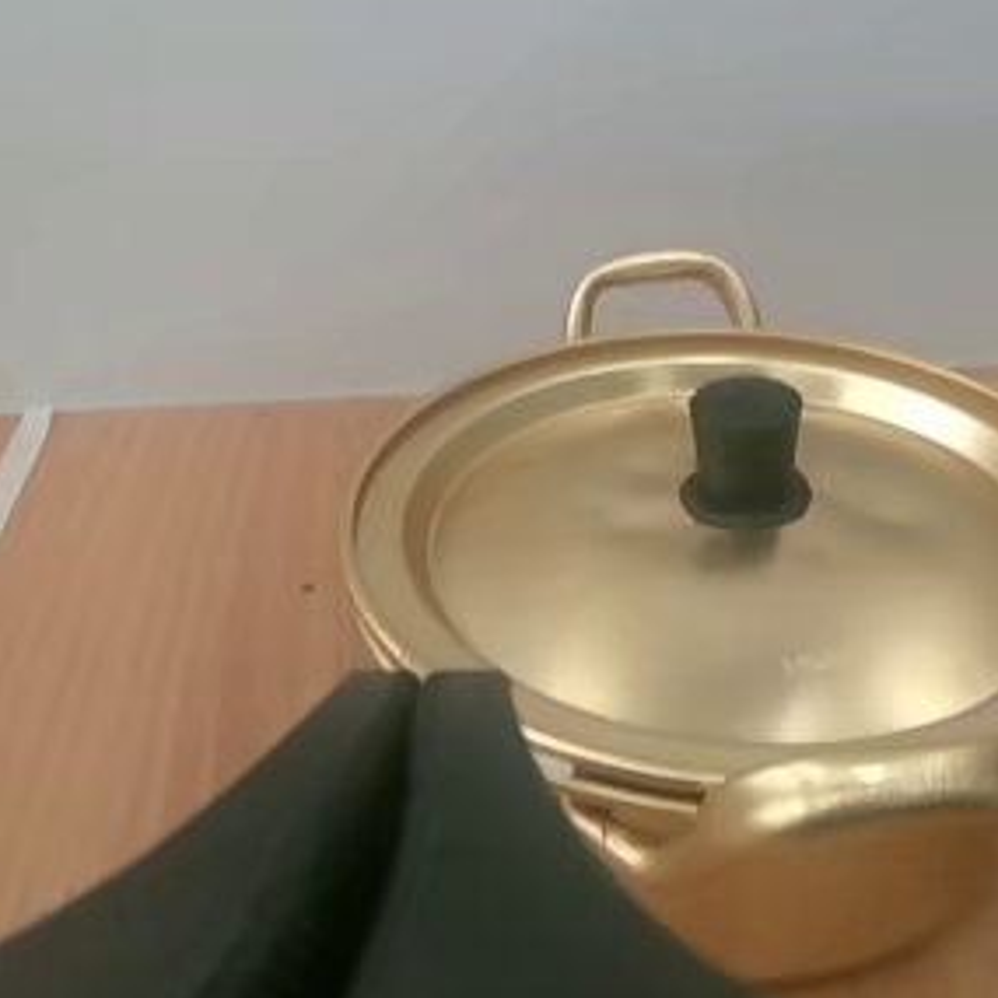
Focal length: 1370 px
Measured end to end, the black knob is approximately 3.2 cm.
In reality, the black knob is 2.1 cm wide.
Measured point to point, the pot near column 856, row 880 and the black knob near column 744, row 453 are 8.4 cm apart.
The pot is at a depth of 24.6 cm.
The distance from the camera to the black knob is 27.7 cm.
